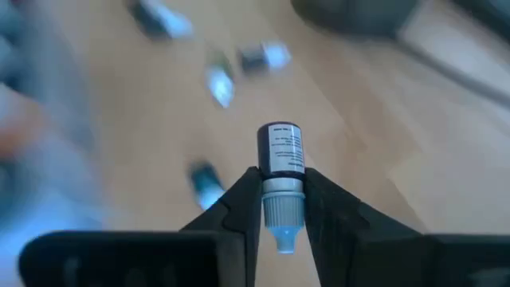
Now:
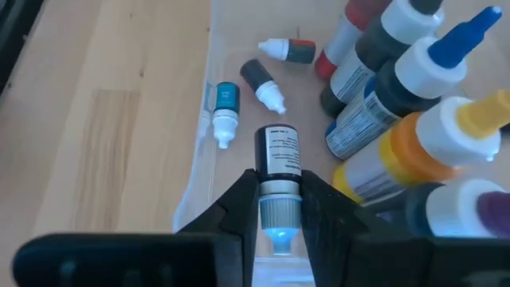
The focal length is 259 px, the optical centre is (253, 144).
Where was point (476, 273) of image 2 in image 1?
on the gripper
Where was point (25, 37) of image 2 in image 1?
out of view
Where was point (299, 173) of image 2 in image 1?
on the gripper
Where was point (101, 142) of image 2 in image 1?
out of view
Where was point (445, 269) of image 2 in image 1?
on the gripper
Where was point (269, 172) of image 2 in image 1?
moved
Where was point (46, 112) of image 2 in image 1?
out of view
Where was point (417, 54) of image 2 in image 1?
out of view
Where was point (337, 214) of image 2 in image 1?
on the gripper
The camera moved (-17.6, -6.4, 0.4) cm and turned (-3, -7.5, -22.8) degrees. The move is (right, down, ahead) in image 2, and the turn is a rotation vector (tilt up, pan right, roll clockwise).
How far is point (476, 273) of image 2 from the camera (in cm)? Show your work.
In image 1: it moves with the camera, so can't triangulate
Depth by eye ≈ 3.5 cm
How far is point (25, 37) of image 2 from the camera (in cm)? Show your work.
In image 1: out of view, so can't triangulate
Depth by eye ≈ 20.6 cm
